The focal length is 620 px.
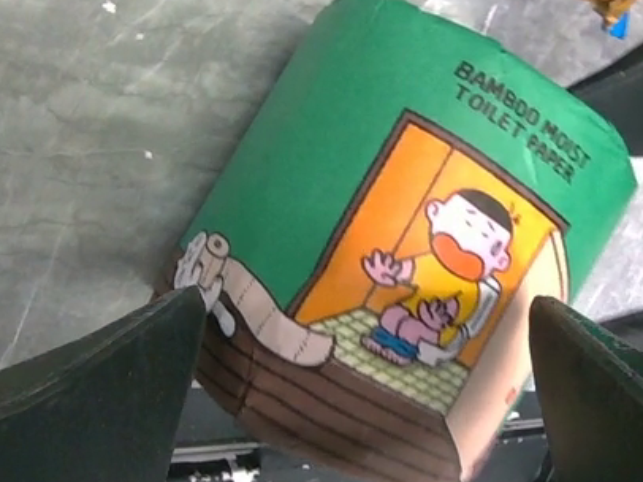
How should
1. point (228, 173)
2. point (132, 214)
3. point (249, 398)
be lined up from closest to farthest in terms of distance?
point (249, 398) → point (228, 173) → point (132, 214)

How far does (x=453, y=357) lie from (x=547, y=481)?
0.398m

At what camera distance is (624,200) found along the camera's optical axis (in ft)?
0.544

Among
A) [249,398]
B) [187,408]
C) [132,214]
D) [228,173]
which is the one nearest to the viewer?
[249,398]

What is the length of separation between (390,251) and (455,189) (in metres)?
0.021

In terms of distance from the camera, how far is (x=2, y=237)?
185 millimetres

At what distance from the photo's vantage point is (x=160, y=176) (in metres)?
0.205

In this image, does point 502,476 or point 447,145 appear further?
point 502,476

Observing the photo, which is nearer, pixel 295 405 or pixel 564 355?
pixel 564 355

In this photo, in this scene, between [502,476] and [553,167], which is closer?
[553,167]

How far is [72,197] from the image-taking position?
0.192 m

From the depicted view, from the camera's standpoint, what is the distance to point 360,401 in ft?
0.468

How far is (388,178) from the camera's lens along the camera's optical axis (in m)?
0.144

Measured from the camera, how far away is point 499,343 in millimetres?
153

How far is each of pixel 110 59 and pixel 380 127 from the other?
8.7cm

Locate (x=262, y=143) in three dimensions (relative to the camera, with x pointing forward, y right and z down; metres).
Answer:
(0.167, -0.015, -0.026)

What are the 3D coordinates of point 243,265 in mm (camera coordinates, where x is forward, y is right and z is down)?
(154, -19, 6)

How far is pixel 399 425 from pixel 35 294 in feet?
0.389

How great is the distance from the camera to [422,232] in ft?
0.472

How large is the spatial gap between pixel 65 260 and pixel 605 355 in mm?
160

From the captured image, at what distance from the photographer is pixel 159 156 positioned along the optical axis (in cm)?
20.2

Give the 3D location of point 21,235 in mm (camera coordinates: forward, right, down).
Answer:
(187, -86, -2)

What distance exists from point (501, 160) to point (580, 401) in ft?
0.203
